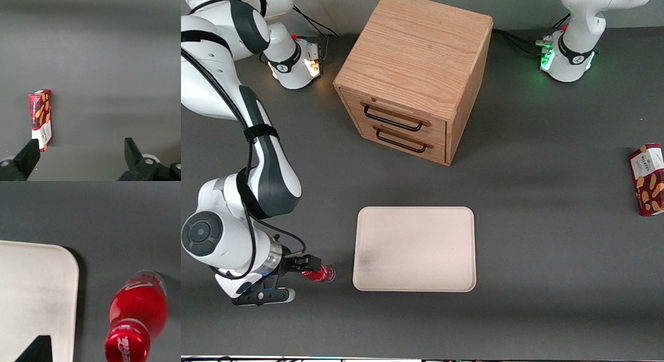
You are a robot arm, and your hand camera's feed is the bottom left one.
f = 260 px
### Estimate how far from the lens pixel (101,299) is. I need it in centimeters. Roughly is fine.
35 cm

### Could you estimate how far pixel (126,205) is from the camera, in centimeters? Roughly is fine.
33 cm

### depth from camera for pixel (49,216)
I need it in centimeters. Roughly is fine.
35 cm

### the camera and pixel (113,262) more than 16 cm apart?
yes

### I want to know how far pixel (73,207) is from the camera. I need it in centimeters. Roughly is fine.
34 cm

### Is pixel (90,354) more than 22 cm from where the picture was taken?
yes

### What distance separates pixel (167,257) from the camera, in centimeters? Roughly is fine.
32 cm

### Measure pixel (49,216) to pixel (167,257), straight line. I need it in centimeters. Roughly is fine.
16 cm

